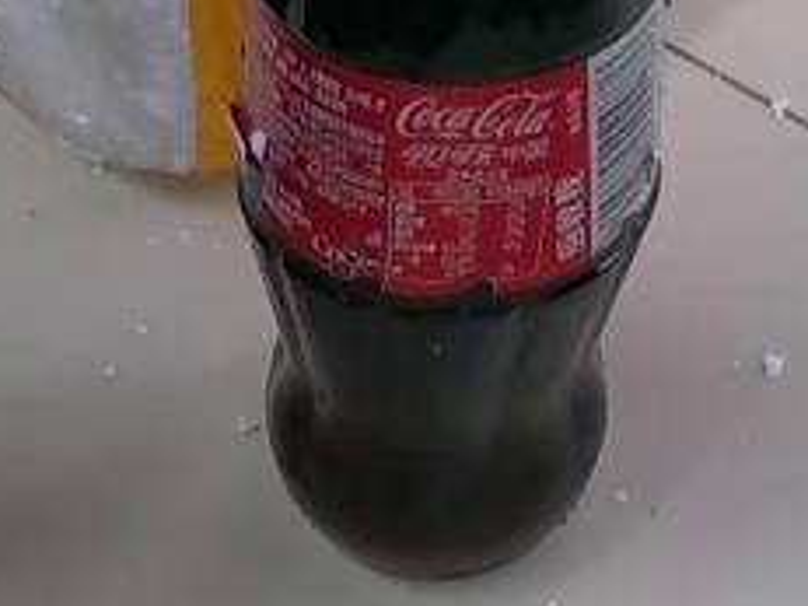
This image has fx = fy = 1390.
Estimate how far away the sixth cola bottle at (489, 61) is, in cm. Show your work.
Real size ≈ 4.8 cm
Opposite edges: (245, 50), (657, 69)
Size in pixels = √((657 − 245)² + (69 − 50)²) = 412 px
Depth = focal length × real size / size in pixels = 1390 × 4.8 / 412 = 16.2 cm
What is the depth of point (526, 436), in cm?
20.9
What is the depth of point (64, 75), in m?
0.27
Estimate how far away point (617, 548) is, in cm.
23.5
